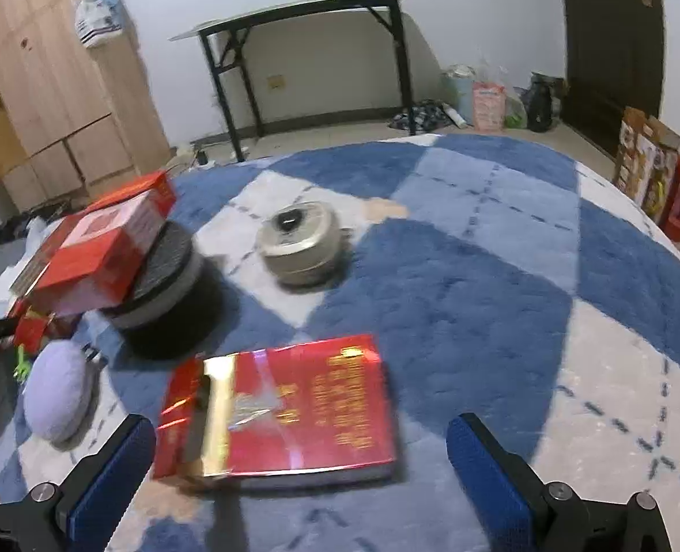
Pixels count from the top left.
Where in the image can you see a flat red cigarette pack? (297,410)
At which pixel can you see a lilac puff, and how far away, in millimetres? (60,393), 163 mm
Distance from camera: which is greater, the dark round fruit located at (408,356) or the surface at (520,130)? no dark round fruit in this image
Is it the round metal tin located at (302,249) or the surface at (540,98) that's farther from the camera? the surface at (540,98)
